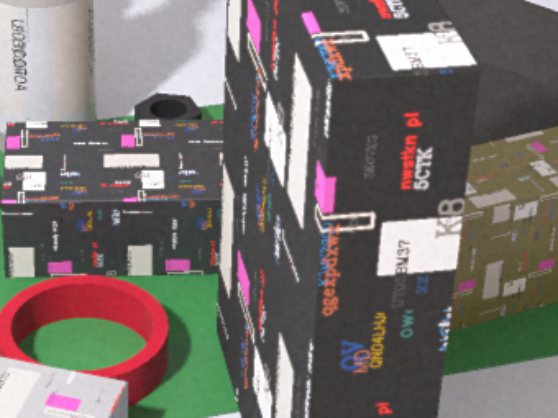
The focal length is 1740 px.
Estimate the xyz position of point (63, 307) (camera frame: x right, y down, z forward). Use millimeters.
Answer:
(-120, 55, 963)

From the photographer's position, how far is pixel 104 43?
1.239 m

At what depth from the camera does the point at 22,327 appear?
94.6 cm

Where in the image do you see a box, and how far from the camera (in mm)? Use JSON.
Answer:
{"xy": [337, 215], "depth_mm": 679}

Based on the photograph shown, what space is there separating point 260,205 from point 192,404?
0.506ft

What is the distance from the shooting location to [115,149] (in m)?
1.018

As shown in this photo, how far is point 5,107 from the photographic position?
108.8 cm

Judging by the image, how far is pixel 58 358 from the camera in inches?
37.00

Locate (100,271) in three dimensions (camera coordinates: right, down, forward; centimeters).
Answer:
(-10.3, 3.6, 100.1)

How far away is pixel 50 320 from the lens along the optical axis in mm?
963

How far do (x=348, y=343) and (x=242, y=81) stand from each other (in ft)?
0.546

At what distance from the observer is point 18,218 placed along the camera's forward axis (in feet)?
3.199

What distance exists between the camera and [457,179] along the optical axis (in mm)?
681

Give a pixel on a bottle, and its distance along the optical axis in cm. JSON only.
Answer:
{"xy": [38, 9], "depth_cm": 104.2}
